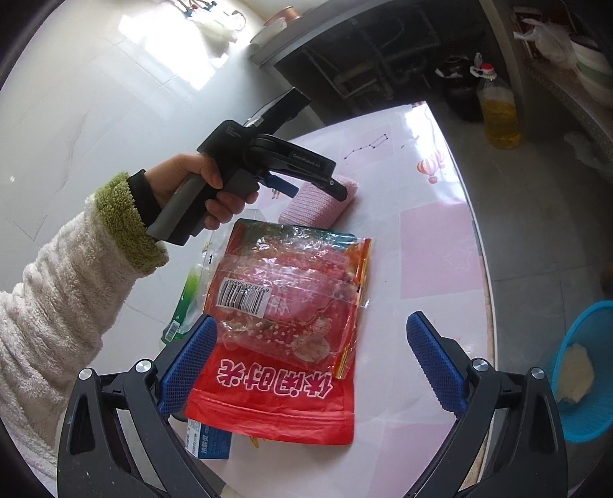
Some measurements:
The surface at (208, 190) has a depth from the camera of 21cm.
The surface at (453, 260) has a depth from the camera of 18cm.
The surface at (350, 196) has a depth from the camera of 29cm.
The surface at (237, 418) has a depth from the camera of 15cm.
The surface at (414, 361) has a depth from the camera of 15cm.
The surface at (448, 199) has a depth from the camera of 21cm.
